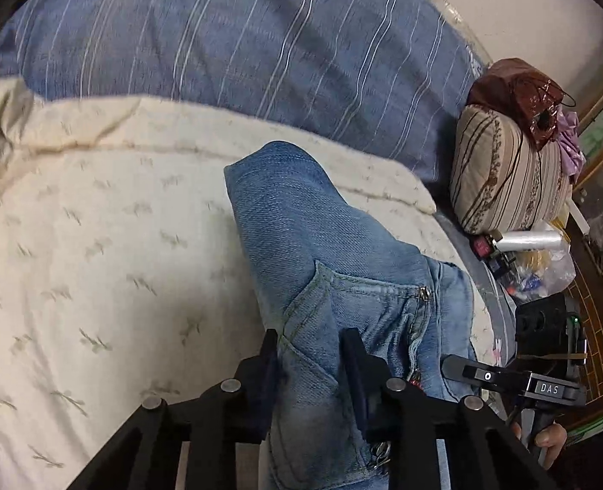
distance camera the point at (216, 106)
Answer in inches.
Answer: 13.7 in
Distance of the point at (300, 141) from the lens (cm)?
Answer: 40.4 cm
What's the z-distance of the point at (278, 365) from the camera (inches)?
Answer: 3.9 in
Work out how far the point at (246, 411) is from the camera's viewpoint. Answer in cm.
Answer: 6.7 cm
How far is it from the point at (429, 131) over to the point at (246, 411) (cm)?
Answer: 66.4 cm
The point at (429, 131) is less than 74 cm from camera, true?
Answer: Yes
